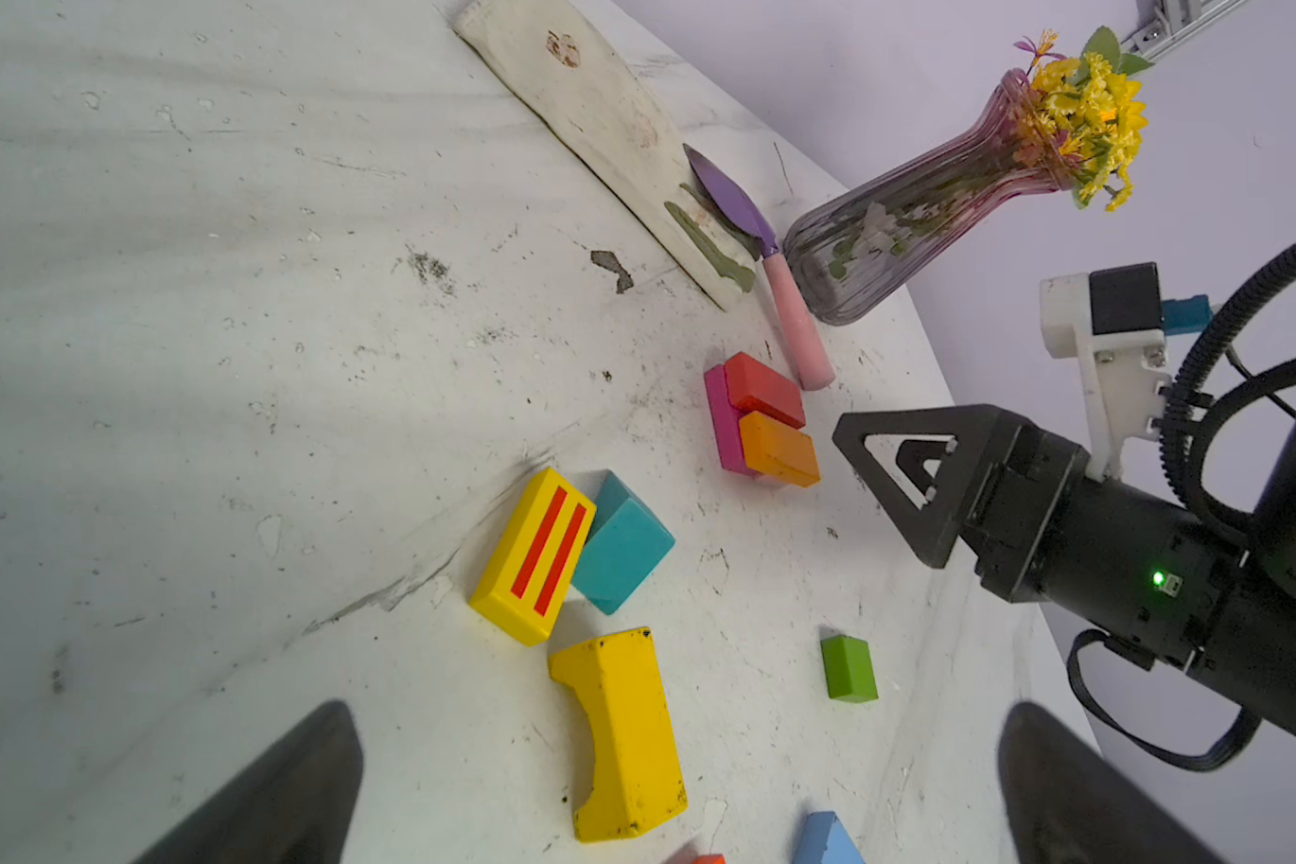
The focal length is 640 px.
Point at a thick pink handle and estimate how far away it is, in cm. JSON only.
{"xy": [793, 312], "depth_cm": 48.7}
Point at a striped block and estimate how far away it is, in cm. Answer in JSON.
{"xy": [528, 573], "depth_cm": 23.3}
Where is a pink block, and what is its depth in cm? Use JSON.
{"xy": [724, 412], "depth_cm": 38.4}
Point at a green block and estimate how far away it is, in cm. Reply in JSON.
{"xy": [844, 652], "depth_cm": 36.4}
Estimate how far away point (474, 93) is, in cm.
35.0
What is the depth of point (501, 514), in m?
0.25
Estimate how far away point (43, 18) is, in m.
0.20
